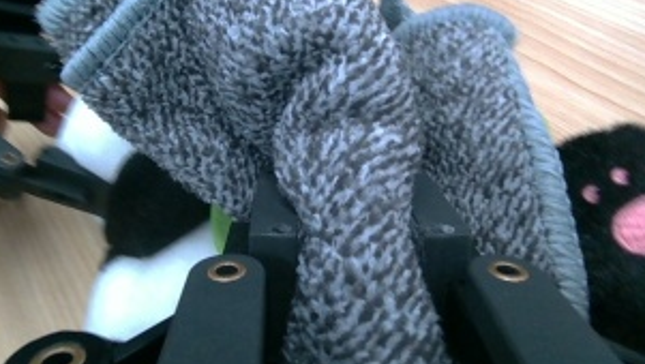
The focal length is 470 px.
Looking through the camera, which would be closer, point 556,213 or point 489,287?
point 489,287

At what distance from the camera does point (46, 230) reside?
25.5 centimetres

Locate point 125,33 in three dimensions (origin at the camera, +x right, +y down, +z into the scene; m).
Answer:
(-0.037, -0.028, 0.084)

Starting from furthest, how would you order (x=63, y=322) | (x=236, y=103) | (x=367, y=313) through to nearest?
(x=63, y=322), (x=236, y=103), (x=367, y=313)

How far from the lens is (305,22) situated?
8.0cm

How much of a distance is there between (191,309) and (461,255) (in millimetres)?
43

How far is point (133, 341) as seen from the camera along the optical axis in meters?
0.07

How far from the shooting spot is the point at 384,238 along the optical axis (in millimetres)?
73

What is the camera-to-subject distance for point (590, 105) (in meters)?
0.24

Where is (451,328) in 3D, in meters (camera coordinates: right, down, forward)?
(0.021, 0.024, 0.076)

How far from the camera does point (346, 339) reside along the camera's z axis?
0.07 m

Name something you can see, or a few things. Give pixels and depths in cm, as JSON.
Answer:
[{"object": "cloth", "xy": [320, 116], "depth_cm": 8.2}]

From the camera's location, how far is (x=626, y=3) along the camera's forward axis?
0.28 meters

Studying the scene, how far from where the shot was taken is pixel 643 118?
0.23m

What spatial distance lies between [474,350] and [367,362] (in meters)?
0.02

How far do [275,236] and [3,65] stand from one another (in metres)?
0.19

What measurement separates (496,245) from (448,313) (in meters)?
0.03

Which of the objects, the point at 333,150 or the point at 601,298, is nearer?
the point at 333,150
